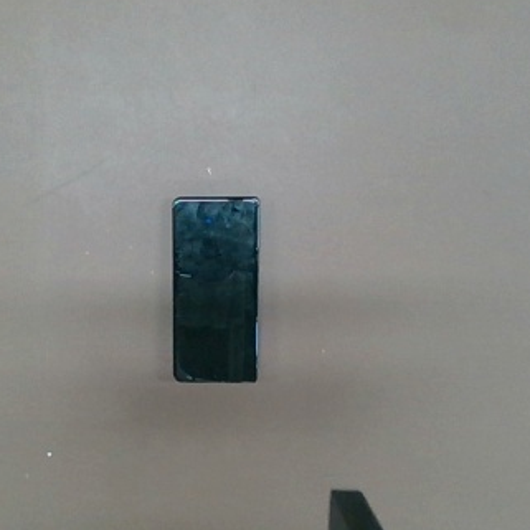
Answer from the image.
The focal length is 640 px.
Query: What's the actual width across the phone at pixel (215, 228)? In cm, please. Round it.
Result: A grasp on the phone at pixel (215, 228) requires a jaw opening of about 7 cm.
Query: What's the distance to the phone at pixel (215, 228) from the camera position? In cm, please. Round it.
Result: The depth of the phone at pixel (215, 228) is 53 cm.
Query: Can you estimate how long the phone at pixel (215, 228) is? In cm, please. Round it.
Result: The longest visible dimension of the phone at pixel (215, 228) is 16 cm.
